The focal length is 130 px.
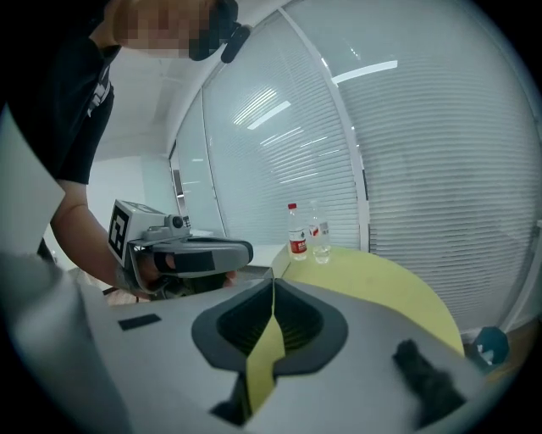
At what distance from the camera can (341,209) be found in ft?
1.684

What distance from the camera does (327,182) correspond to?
0.523m

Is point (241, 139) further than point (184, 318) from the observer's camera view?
Yes

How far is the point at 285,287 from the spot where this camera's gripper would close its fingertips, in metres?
0.023

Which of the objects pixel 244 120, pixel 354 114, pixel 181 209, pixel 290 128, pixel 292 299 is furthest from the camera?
pixel 181 209

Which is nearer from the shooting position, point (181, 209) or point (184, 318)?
point (184, 318)

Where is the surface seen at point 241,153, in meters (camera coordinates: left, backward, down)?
(0.207, -0.798, -0.425)

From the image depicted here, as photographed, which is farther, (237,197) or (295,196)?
(237,197)

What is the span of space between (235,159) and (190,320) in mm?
955

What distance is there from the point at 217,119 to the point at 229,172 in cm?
50.9

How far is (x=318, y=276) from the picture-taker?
37.7 centimetres

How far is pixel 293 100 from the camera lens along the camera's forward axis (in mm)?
496

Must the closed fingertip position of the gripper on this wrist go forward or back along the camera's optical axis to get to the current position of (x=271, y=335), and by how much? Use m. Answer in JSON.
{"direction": "forward", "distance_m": 0.106}

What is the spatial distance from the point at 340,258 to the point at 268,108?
2.713 feet

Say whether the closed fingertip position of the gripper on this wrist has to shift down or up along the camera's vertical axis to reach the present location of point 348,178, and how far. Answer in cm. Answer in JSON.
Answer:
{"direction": "up", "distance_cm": 20.9}

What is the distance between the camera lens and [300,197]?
62.7cm

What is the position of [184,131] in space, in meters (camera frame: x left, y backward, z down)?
(1.224, -1.373, -1.183)

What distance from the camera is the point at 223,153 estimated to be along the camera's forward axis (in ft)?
3.015

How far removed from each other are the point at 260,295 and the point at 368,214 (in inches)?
20.79

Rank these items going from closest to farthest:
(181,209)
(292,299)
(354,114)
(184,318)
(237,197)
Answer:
(184,318) < (292,299) < (354,114) < (237,197) < (181,209)

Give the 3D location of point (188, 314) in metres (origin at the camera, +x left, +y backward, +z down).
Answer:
(0.040, -0.046, 0.046)

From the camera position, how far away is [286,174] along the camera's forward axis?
63.8 cm

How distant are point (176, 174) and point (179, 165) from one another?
788 mm

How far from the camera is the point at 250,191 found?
834 mm

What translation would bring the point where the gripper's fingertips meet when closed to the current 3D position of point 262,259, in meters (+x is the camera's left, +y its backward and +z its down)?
(0.027, -0.297, 0.086)

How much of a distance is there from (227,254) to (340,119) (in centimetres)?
60.2

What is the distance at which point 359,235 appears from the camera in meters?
0.482
